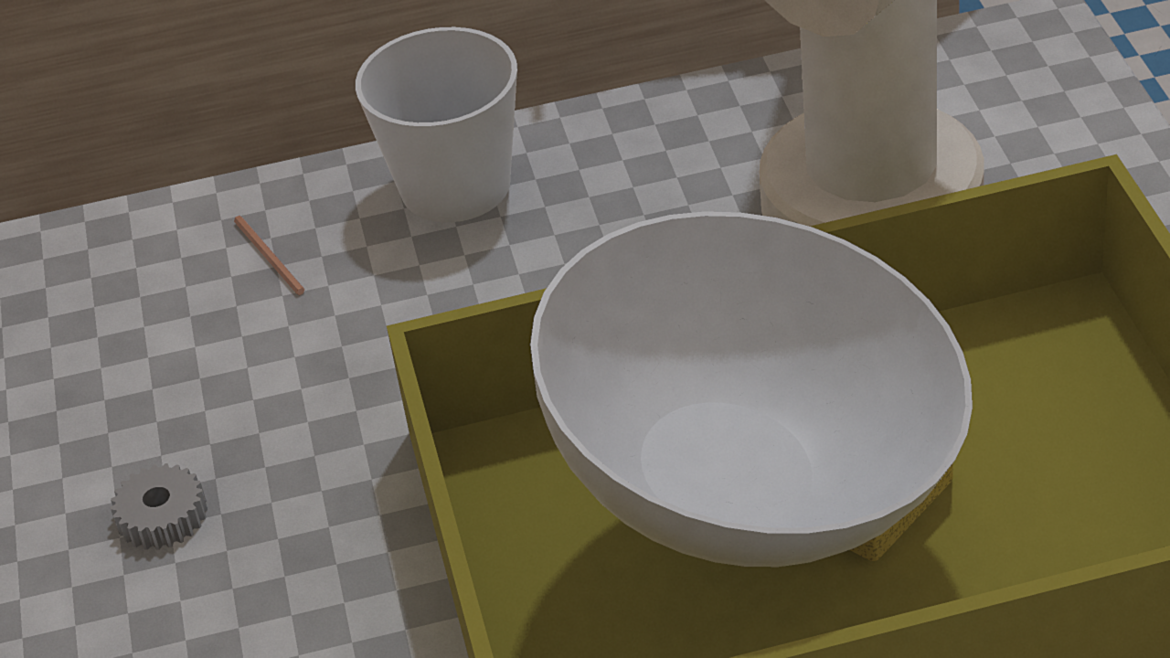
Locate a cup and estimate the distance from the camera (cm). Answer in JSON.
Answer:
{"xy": [441, 90], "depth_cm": 136.3}

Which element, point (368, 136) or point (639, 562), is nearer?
point (639, 562)

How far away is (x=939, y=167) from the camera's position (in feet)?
4.21

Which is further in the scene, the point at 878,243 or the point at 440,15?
the point at 440,15

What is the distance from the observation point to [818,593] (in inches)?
43.87

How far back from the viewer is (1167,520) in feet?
3.69

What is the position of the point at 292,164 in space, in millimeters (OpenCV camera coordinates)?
(-171, -96, 1396)

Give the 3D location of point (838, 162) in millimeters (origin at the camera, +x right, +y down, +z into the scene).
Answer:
(133, -88, 1255)

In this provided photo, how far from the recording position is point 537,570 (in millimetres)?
1142

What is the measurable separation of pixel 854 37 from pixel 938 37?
0.797 feet

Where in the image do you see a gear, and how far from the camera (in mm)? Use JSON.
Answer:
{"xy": [159, 506], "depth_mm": 1183}

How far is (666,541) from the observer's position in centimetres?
102.0

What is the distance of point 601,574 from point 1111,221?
0.33 metres

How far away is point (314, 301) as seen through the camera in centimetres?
130.6

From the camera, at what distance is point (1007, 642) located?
1.02 m

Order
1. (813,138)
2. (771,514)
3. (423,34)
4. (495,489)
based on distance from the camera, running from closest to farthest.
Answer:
1. (771,514)
2. (495,489)
3. (813,138)
4. (423,34)

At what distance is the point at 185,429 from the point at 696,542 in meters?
0.35

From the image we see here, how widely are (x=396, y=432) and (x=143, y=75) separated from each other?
0.50 meters

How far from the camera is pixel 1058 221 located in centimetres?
122.4
